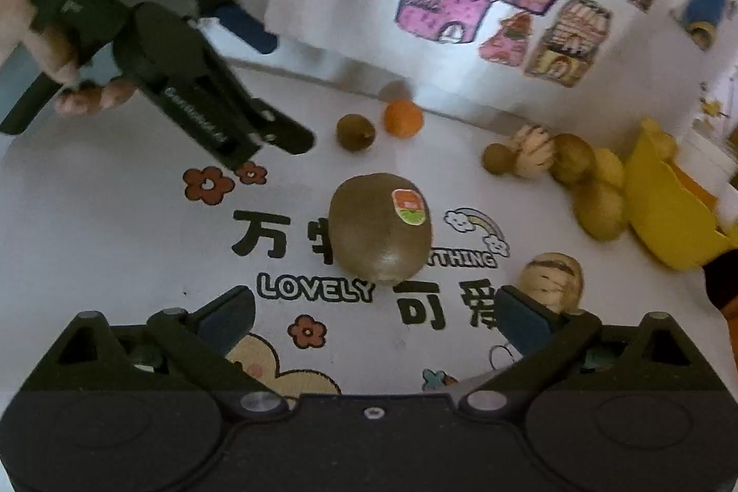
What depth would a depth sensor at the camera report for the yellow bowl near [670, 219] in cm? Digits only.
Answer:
33.0
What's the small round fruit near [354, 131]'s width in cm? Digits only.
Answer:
2.9
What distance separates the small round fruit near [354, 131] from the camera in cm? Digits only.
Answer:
27.9
